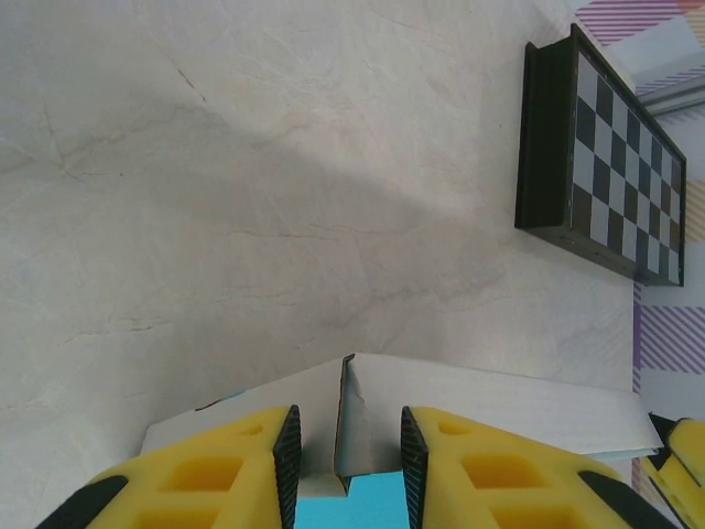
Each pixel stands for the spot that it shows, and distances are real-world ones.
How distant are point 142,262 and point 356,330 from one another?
0.126m

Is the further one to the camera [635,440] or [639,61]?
[639,61]

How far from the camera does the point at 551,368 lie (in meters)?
0.411

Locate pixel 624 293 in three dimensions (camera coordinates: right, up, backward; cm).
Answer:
(34.9, -3.5, -53.9)

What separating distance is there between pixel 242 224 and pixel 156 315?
0.059m

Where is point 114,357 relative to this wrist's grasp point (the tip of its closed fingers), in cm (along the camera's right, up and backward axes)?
(-9.6, -0.2, -8.3)

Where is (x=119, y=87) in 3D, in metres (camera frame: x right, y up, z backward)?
(-0.096, 0.075, -0.181)

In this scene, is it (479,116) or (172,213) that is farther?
(479,116)

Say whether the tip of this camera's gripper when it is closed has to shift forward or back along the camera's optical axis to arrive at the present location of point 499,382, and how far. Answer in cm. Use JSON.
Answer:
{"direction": "forward", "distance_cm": 4.5}

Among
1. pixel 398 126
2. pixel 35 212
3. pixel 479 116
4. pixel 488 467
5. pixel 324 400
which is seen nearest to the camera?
pixel 488 467

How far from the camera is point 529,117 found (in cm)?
38.9

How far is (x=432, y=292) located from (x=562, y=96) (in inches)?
8.57

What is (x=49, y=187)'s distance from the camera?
164 millimetres

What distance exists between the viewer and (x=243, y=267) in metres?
0.215

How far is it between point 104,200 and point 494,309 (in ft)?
0.948

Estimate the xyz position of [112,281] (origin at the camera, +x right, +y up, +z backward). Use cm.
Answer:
(-9.6, -0.6, -17.7)

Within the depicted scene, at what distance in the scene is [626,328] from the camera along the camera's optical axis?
540mm

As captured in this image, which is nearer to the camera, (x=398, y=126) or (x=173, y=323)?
(x=173, y=323)

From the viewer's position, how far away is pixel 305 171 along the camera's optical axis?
0.240 metres

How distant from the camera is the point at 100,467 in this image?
172 millimetres

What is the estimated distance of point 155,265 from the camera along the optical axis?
0.188 m

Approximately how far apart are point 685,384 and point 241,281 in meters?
0.631

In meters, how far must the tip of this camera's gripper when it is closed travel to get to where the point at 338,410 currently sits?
0.006

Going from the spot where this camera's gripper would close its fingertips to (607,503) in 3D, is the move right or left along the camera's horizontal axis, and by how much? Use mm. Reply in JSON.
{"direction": "right", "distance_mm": 32}

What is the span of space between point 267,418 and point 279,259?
0.150m

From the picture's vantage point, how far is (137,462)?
66 millimetres

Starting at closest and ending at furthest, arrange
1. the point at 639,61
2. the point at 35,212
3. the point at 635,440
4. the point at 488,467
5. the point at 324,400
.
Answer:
the point at 488,467, the point at 324,400, the point at 35,212, the point at 635,440, the point at 639,61
